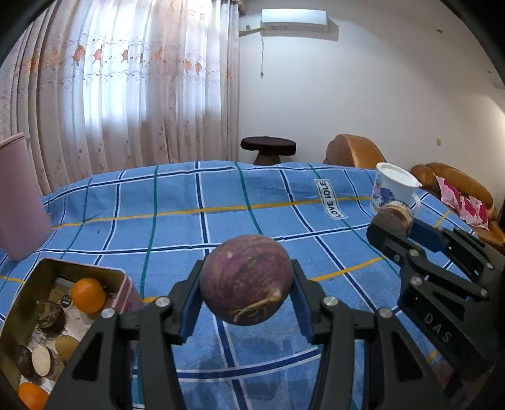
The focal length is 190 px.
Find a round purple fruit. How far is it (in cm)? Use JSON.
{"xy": [246, 279], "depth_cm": 7.8}
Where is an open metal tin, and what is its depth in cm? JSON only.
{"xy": [117, 278], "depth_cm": 14.3}
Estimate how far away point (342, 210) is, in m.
0.338
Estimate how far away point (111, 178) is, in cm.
30.4
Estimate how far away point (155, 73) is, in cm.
92.4
